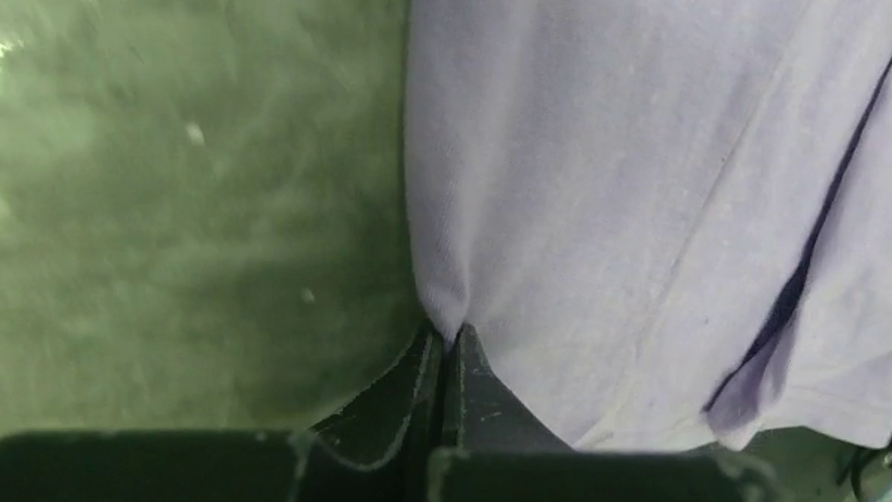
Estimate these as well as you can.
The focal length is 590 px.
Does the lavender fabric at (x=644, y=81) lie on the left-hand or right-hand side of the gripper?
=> right
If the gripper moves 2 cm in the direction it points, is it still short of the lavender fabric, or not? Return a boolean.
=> true
